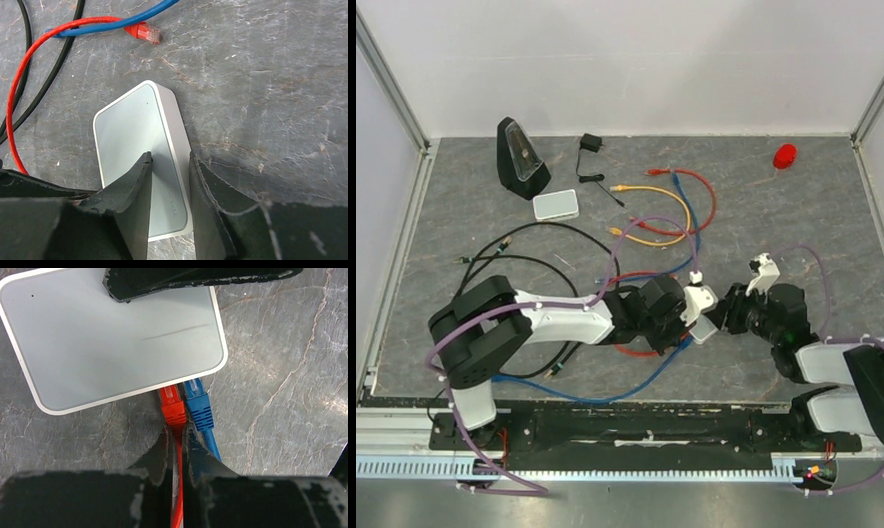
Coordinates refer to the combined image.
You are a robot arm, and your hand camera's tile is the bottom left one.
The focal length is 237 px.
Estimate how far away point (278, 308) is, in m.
0.148
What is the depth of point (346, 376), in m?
0.162
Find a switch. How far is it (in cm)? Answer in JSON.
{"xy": [105, 339], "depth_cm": 11.8}
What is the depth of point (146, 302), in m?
0.115
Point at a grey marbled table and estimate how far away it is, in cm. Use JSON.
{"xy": [301, 376], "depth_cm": 15.8}
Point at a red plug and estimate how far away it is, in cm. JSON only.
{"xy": [172, 406], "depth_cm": 13.6}
